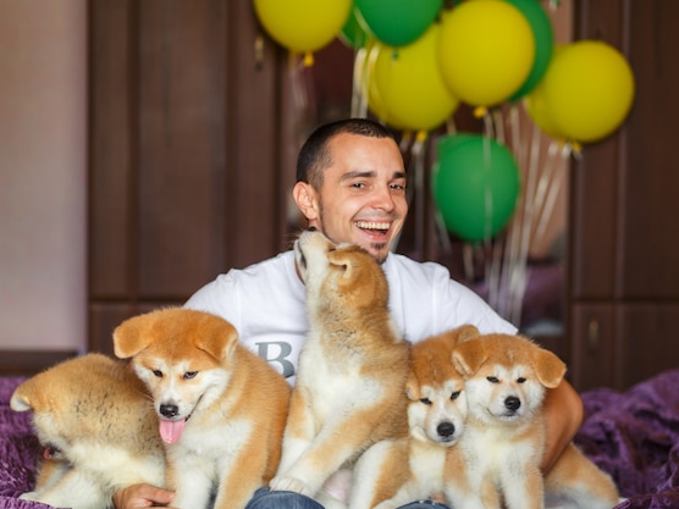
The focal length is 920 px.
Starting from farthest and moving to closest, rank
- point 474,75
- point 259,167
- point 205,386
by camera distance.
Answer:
1. point 259,167
2. point 474,75
3. point 205,386

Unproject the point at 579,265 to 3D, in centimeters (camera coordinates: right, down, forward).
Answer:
(115, 5, 440)

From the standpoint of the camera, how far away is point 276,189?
4127 mm

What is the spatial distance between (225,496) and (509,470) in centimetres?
60

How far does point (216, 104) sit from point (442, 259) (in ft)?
4.04

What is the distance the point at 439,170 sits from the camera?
392 centimetres

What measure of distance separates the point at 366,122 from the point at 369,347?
70cm

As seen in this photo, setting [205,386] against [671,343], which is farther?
[671,343]

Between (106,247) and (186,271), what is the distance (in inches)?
13.9

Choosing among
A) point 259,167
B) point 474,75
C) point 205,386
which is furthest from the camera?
point 259,167

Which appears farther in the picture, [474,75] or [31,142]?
[31,142]

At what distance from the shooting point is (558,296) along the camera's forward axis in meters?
4.40

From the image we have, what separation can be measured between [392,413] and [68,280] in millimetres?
2730

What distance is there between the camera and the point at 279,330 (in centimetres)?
234

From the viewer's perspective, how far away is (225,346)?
5.96 feet

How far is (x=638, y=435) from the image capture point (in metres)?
2.85

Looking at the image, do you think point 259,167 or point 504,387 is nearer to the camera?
point 504,387

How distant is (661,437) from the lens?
9.27 feet

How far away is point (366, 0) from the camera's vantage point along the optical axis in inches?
136

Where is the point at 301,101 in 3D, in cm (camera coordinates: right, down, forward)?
(-17, -68, 413)

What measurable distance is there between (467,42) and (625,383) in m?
2.02

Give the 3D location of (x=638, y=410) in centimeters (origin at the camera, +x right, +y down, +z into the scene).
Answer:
(100, 52, 308)

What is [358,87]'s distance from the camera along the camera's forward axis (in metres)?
4.00
